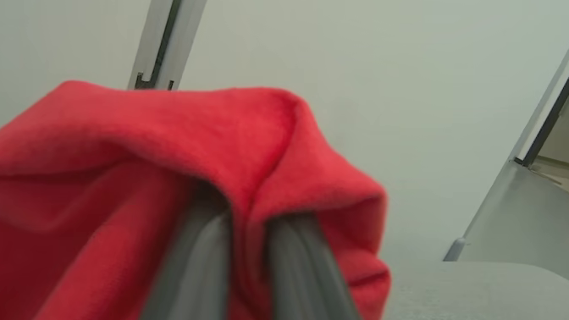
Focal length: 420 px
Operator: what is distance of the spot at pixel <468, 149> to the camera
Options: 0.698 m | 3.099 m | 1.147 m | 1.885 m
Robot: 1.147 m
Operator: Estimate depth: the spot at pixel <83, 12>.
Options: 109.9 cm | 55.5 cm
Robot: 55.5 cm
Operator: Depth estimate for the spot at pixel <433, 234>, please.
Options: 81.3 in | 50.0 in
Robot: 50.0 in
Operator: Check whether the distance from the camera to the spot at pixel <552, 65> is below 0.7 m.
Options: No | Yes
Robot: No
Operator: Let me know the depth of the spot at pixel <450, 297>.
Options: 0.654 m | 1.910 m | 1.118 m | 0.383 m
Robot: 0.654 m
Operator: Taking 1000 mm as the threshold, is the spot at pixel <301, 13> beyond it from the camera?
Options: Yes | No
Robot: No
